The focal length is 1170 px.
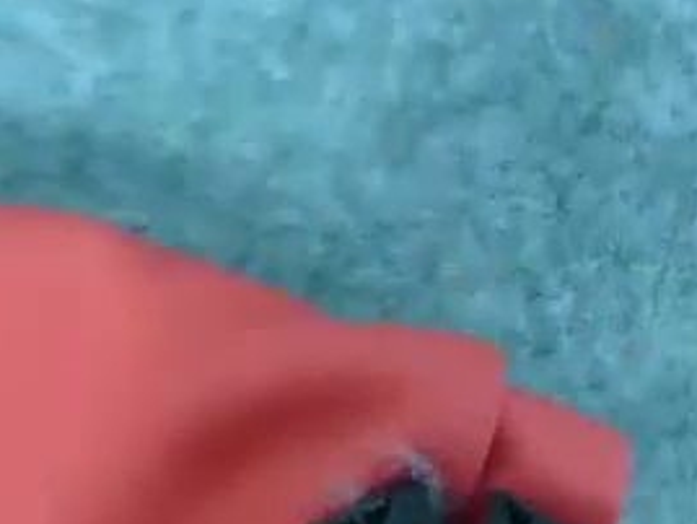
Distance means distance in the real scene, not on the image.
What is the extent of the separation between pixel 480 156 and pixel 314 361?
4.2cm

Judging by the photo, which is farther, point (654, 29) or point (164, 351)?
point (654, 29)

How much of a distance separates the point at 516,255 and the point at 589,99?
2.5cm

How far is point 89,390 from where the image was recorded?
0.456 ft

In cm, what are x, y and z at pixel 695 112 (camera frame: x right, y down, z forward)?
(5.1, -2.2, 16.9)

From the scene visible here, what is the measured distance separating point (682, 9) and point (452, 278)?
5.4cm

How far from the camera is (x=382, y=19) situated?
0.161 m

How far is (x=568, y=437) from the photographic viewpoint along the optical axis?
0.139 m

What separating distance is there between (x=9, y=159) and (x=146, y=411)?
0.036 meters

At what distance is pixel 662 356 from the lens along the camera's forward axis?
0.164 meters

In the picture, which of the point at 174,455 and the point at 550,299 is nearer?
the point at 174,455

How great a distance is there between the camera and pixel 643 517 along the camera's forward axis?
0.526 feet

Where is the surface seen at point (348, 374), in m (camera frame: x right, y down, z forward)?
(0.000, 0.013, 0.137)

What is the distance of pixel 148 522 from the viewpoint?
0.462 feet

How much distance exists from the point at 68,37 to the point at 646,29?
79mm

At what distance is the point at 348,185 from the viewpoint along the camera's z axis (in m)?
0.158

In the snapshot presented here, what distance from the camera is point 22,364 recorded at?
13.9cm

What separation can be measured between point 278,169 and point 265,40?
17 mm

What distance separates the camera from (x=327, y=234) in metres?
0.156

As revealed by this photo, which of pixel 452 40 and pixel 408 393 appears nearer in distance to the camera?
pixel 408 393

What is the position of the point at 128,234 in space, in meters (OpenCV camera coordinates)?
(-0.026, -0.003, 0.144)
